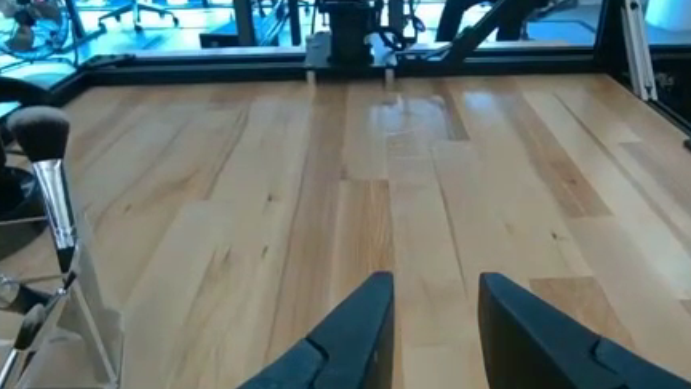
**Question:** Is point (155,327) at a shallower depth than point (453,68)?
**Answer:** Yes

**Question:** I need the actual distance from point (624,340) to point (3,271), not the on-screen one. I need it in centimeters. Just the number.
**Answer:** 42.0

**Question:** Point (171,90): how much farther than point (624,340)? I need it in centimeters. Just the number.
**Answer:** 43.1

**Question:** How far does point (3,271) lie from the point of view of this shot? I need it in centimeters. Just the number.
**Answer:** 38.8

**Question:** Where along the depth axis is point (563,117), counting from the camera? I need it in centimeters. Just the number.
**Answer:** 57.4

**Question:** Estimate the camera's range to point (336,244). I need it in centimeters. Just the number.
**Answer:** 39.1

